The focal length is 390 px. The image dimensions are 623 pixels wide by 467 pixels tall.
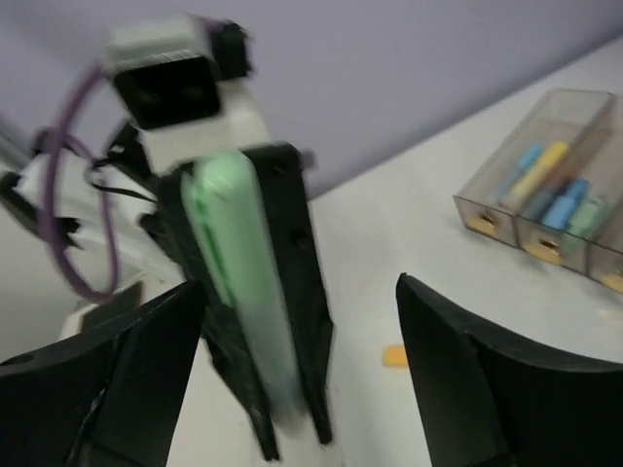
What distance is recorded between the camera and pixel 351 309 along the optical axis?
538mm

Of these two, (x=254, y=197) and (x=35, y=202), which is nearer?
(x=254, y=197)

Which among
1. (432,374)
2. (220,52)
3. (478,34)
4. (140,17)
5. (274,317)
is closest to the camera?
(432,374)

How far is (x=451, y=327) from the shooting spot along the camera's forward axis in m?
0.09

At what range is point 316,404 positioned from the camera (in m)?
0.14

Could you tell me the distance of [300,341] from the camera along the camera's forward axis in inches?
5.95

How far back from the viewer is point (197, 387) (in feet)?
1.90

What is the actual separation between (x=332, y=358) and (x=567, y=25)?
641 mm

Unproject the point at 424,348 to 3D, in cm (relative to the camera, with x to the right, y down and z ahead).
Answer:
(3.2, 3.3, 11.2)

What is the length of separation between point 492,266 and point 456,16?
38.3 centimetres

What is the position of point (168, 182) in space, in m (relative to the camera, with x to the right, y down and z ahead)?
(-0.062, -0.023, 0.164)

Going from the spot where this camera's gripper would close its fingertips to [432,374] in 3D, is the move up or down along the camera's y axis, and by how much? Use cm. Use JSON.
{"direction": "down", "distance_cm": 1.9}

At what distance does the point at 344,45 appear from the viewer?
578 mm

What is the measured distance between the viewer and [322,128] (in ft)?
2.18

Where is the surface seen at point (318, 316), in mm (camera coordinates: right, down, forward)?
(2, 37, 175)

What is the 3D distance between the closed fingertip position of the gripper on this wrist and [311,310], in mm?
26

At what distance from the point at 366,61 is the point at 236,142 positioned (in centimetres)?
49.0

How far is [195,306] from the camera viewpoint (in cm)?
13.6

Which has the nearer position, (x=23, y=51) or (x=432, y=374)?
(x=432, y=374)

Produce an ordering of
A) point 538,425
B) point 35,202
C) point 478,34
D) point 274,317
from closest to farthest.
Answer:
point 538,425
point 274,317
point 35,202
point 478,34

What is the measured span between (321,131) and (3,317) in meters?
0.80

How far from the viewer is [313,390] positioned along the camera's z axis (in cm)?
14.6

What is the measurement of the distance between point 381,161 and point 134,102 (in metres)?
0.61

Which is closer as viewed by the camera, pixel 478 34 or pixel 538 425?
pixel 538 425

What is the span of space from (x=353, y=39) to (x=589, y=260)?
1.416 feet

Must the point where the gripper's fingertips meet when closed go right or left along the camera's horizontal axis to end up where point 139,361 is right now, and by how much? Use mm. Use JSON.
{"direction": "left", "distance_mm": 37}

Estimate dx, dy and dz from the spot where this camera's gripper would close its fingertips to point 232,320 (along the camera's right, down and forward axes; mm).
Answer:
(-27, 14, 3)
